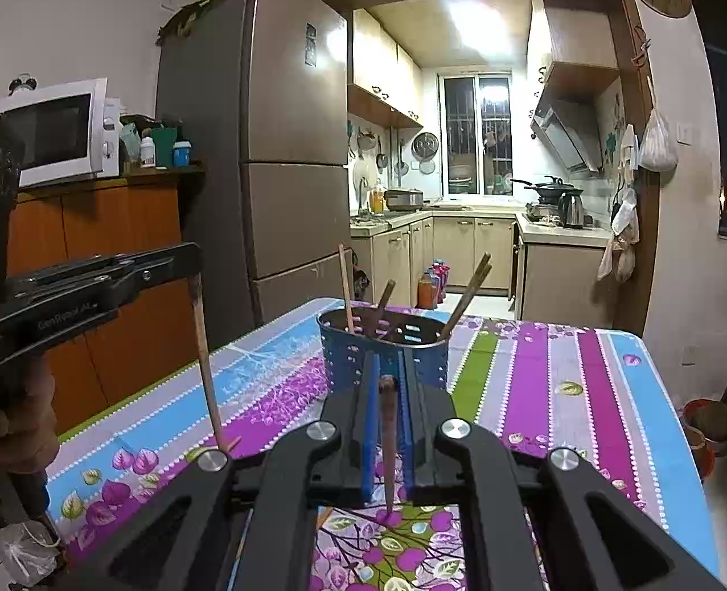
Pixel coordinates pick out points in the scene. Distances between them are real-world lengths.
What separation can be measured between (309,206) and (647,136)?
135.6cm

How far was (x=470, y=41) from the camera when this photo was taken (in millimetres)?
2318

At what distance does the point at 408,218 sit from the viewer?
2.50 m

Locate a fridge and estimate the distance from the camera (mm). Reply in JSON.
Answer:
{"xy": [272, 142], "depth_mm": 977}

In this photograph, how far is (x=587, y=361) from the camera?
1.632 ft

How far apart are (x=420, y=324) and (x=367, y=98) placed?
88.37 inches

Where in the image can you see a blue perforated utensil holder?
[387,352]

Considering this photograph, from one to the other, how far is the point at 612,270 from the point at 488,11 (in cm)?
199.5

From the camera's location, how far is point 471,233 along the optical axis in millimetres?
3013

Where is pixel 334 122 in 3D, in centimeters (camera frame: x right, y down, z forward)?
(-12.3, -67.6, 124.8)

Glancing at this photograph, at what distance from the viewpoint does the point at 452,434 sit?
3.05 inches

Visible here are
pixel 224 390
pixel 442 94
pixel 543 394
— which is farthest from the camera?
pixel 442 94

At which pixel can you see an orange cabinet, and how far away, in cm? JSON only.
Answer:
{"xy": [126, 220], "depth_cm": 81.2}

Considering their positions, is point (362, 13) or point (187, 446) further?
point (362, 13)

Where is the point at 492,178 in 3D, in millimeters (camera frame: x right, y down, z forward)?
(1331, -1210, 3301)

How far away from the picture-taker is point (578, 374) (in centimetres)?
46.6

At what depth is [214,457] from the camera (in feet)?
0.23

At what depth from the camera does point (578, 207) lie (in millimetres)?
1706

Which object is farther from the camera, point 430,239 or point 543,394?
point 430,239

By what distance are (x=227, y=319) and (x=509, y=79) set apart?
11.328ft
